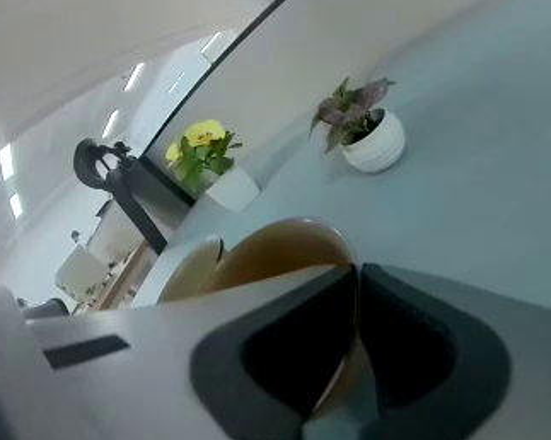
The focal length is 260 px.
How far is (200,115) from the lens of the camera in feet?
2.37

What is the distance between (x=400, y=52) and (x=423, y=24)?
8.0 cm

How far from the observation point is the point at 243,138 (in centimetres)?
73.5

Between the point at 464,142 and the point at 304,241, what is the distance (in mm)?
145

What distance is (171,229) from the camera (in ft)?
3.89

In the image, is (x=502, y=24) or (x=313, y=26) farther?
(x=313, y=26)

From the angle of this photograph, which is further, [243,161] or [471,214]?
[243,161]

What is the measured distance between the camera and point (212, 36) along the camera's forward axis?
4.07 m

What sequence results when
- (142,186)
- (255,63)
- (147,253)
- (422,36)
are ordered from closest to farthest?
1. (422,36)
2. (255,63)
3. (142,186)
4. (147,253)

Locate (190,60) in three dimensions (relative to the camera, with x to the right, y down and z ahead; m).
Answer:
(-1.858, -2.937, 4.528)

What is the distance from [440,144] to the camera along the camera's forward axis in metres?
0.18

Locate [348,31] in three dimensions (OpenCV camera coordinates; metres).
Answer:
(0.132, -0.385, 0.420)

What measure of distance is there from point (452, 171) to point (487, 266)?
3.18 inches

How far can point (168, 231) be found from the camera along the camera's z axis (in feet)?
3.94

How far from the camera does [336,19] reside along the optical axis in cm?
41.0

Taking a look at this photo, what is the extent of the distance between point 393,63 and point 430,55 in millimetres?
106

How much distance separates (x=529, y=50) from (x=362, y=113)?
0.20 metres

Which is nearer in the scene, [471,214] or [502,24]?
[471,214]

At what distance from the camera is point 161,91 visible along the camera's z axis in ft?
15.85

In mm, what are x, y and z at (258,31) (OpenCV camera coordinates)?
(-64, -409, 489)

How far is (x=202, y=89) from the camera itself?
657mm

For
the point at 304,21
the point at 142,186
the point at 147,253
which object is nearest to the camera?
the point at 304,21

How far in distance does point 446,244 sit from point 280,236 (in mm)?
102
